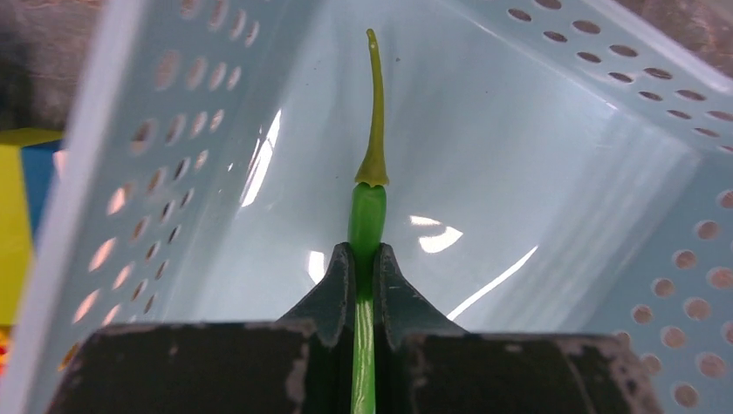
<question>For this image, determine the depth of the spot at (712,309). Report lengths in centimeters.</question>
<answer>14.1 cm</answer>
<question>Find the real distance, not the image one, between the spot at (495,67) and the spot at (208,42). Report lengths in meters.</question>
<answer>0.107 m</answer>
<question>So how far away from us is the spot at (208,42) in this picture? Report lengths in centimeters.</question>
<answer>9.0 cm</answer>
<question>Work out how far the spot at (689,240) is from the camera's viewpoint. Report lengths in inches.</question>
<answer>6.2 in</answer>
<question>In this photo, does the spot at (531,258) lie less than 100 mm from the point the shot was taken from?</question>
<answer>no</answer>
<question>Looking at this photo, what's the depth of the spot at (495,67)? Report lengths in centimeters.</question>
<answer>14.8 cm</answer>
